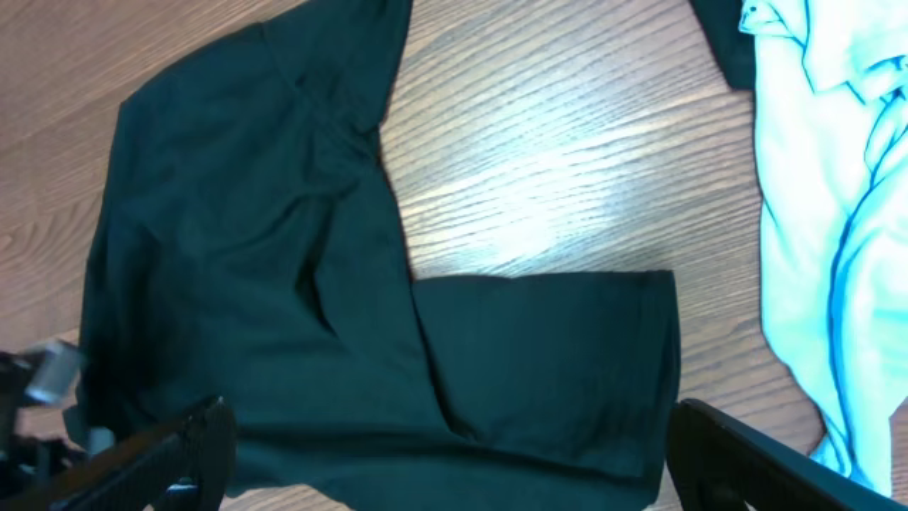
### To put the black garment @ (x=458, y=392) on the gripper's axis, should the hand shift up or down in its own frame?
down

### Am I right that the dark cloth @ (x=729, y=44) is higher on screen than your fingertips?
yes

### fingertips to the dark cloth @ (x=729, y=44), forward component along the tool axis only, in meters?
0.278

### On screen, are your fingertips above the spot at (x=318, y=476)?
yes

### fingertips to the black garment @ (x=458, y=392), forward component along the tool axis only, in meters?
0.224

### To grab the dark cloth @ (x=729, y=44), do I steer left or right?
right

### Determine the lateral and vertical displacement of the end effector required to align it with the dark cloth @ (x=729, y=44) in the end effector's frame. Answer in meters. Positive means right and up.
(0.192, 0.072)

